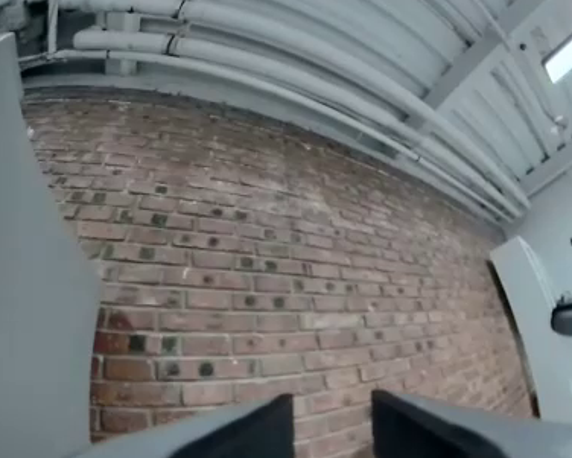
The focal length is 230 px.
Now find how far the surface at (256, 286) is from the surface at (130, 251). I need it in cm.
35.7
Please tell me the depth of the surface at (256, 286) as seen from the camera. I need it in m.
0.636
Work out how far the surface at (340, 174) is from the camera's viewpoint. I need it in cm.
113.7
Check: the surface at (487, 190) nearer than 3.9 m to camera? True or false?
True.
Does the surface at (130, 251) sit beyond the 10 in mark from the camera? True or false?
True.
